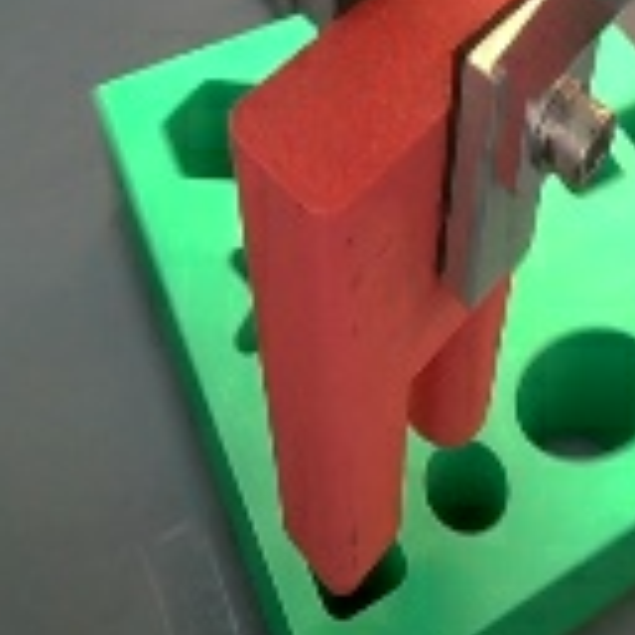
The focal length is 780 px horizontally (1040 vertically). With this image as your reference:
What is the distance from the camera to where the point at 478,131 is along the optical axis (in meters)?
0.114

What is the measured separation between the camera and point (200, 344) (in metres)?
0.270

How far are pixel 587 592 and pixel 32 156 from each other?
30.0 cm

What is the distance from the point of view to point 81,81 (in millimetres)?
423

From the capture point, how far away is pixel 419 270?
13.3 centimetres

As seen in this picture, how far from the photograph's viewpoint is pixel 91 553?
0.286 meters

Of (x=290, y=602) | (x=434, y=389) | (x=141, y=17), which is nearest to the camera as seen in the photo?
(x=434, y=389)

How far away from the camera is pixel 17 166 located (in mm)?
391

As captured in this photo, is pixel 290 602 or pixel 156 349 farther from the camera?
pixel 156 349

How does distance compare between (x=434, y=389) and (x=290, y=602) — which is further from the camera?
(x=290, y=602)

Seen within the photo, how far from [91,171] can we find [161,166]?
87mm

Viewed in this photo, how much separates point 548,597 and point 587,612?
0.042 m

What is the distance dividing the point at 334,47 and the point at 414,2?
0.052ft

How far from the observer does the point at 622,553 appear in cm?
24.1

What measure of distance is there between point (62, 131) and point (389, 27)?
31.1cm

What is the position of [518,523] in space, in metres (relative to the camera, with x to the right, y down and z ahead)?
(0.062, 0.047, 0.233)

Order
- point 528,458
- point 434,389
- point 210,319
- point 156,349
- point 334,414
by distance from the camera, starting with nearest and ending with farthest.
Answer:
point 334,414 < point 434,389 < point 528,458 < point 210,319 < point 156,349

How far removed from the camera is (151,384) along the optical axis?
1.060 ft

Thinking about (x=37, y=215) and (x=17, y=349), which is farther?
(x=37, y=215)

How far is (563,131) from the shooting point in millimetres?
107

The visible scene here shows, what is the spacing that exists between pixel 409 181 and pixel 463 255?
17mm

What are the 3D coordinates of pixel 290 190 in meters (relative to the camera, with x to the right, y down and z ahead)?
(-0.004, -0.013, 0.112)

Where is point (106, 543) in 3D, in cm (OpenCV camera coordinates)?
(-7.7, 6.2, 28.8)
